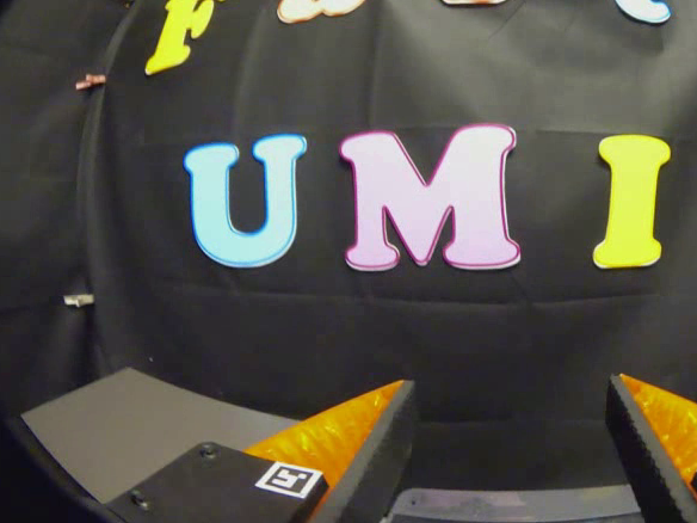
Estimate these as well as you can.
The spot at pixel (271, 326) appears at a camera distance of 0.902 metres.
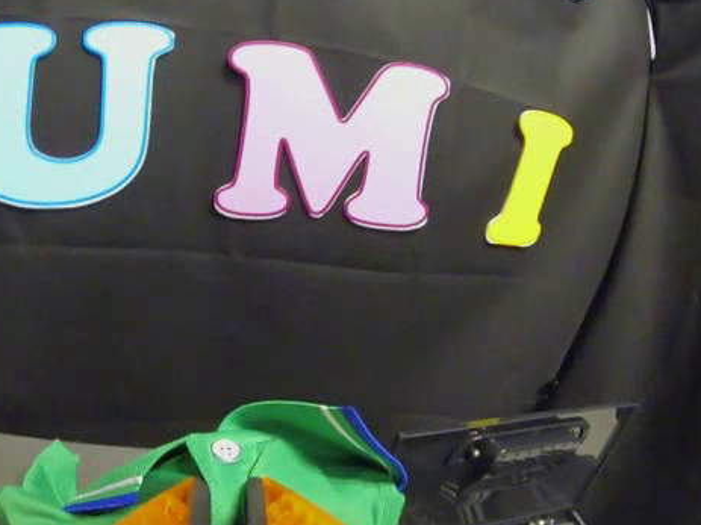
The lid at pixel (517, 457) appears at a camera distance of 0.487 metres.
